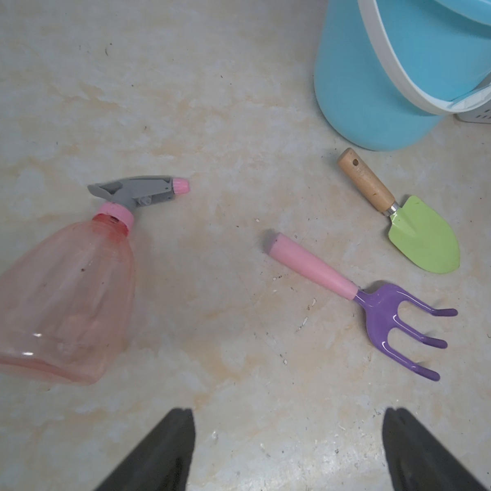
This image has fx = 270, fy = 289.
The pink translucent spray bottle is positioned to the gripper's left.
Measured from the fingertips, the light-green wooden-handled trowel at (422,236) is 300 millimeters away.
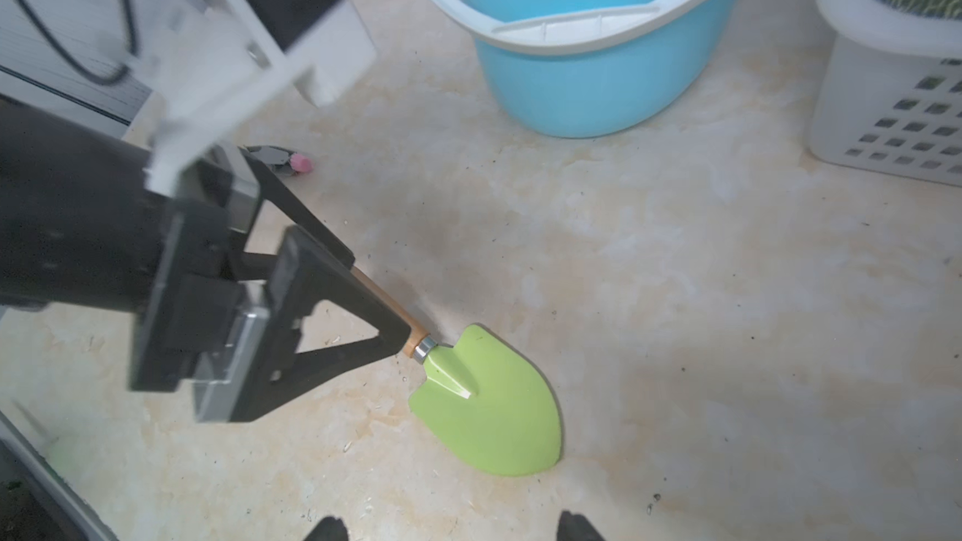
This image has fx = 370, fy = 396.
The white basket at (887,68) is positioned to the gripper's right.
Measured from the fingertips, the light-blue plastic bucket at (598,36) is 205 millimeters away.
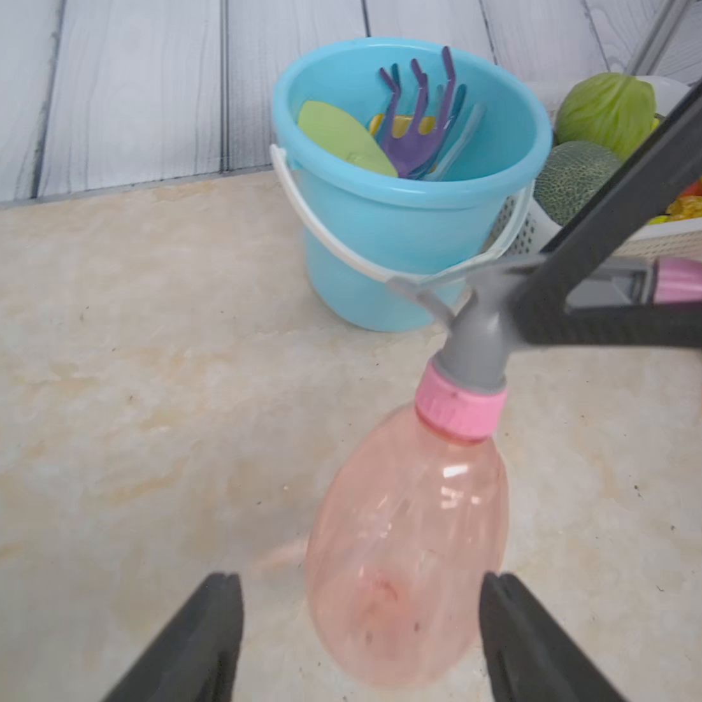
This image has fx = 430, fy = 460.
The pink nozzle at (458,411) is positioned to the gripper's right.
